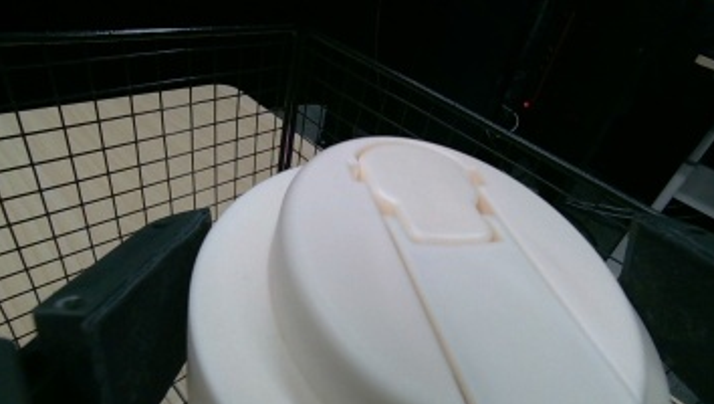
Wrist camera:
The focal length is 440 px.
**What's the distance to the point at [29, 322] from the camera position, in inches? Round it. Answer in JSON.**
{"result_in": 10}

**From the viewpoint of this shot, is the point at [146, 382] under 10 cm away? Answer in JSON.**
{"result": true}

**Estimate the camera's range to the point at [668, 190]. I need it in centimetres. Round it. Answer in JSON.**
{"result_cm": 150}

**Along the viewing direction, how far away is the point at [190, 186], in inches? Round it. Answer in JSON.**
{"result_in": 14}

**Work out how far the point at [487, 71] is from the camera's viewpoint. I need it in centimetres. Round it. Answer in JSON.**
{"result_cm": 138}

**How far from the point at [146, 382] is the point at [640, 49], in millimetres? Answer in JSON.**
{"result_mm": 1470}

